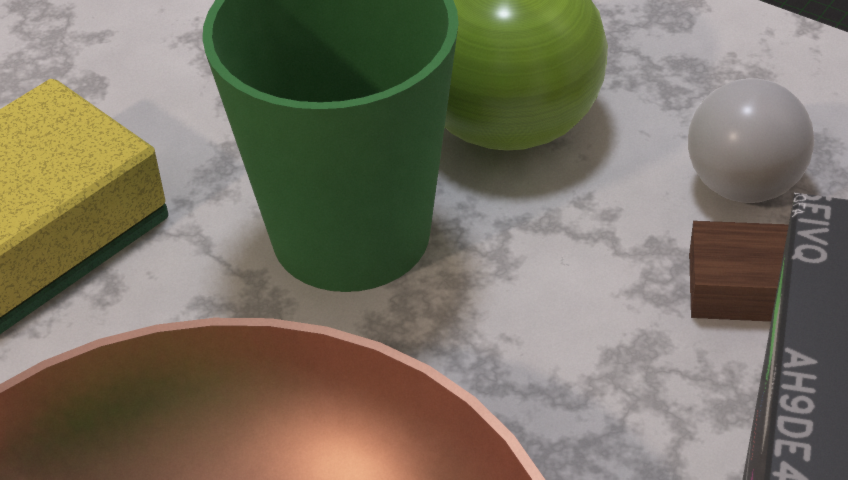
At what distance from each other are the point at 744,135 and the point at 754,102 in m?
0.012

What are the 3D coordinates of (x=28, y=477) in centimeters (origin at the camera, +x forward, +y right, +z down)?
(46.0, -11.4, 6.8)

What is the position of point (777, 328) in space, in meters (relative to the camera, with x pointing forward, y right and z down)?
(0.265, 0.059, 0.015)

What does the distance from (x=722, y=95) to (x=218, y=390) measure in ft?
0.652

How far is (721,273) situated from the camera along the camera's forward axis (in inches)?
20.31

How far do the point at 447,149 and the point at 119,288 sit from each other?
13.0 centimetres

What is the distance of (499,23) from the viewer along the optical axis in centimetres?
53.9

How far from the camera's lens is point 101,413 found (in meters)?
0.470

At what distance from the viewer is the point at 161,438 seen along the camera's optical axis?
47.4 centimetres

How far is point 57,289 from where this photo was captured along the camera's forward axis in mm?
540

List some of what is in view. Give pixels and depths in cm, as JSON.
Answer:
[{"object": "ball", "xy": [750, 140], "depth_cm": 53.1}]

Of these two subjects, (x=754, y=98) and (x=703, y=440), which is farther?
(x=754, y=98)

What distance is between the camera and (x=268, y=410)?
18.68 inches

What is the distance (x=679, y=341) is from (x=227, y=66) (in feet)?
0.558

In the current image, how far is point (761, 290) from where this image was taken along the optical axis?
1.680 feet

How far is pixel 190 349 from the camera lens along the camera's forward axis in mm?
471

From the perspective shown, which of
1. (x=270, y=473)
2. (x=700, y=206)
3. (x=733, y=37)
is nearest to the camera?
(x=270, y=473)

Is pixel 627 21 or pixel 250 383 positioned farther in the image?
pixel 627 21
